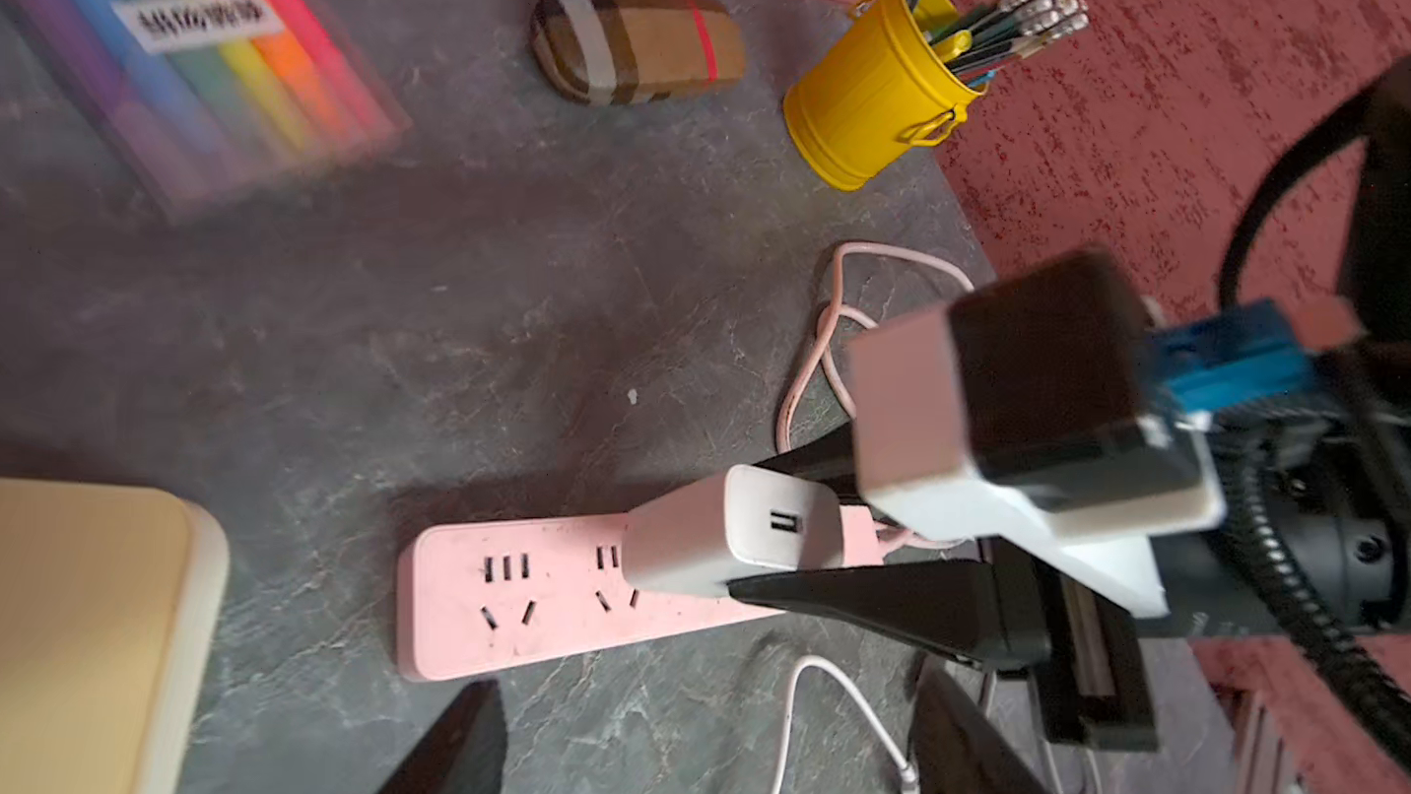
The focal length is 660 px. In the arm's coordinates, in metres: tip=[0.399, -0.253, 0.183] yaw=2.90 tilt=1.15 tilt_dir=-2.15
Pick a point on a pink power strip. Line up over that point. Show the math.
Pink power strip: pixel (513, 592)
Where the gripper would land: (390, 751)
Error right in the image: about 0.022 m
Error up in the image: about 0.044 m
Image right, in the arm's axes = (cos(yaw), sin(yaw)) = (cos(2.90), sin(2.90)) = (-0.971, 0.239)
Image up, in the arm's axes = (-sin(yaw), cos(yaw)) = (-0.239, -0.971)
Move = error right * image right + error up * image up = 0.022 * (-0.971, 0.239) + 0.044 * (-0.239, -0.971) = (-0.032, -0.037) m
New position = tip + move = (0.399, -0.253) + (-0.032, -0.037) = (0.367, -0.290) m
Length of the move = sqrt((-0.032)^2 + (-0.037)^2) = 0.049 m
Lined up before the move (within 0.02 m)? 0.049 >= 0.02, so no
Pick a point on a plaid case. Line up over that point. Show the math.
Plaid case: pixel (626, 42)
Where the gripper would land: (390, 751)
Error right in the image: about 0.037 m
Error up in the image: about 0.318 m
Image right, in the arm's axes = (cos(yaw), sin(yaw)) = (cos(2.90), sin(2.90)) = (-0.971, 0.239)
Image up, in the arm's axes = (-sin(yaw), cos(yaw)) = (-0.239, -0.971)
Move = error right * image right + error up * image up = 0.037 * (-0.971, 0.239) + 0.318 * (-0.239, -0.971) = (-0.112, -0.300) m
New position = tip + move = (0.399, -0.253) + (-0.112, -0.300) = (0.287, -0.553) m
Length of the move = sqrt((-0.112)^2 + (-0.300)^2) = 0.320 m
Lined up before the move (within 0.02 m)? 0.320 >= 0.02, so no
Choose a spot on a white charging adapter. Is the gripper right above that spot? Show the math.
White charging adapter: pixel (750, 522)
Where the gripper would land: (390, 751)
Error right in the image: about 0.055 m
Error up in the image: about 0.050 m
Image right, in the arm's axes = (cos(yaw), sin(yaw)) = (cos(2.90), sin(2.90)) = (-0.971, 0.239)
Image up, in the arm's axes = (-sin(yaw), cos(yaw)) = (-0.239, -0.971)
Move = error right * image right + error up * image up = 0.055 * (-0.971, 0.239) + 0.050 * (-0.239, -0.971) = (-0.065, -0.035) m
New position = tip + move = (0.399, -0.253) + (-0.065, -0.035) = (0.334, -0.288) m
Length of the move = sqrt((-0.065)^2 + (-0.035)^2) = 0.074 m
Lined up (within 0.02 m)? 0.074 >= 0.02, so no
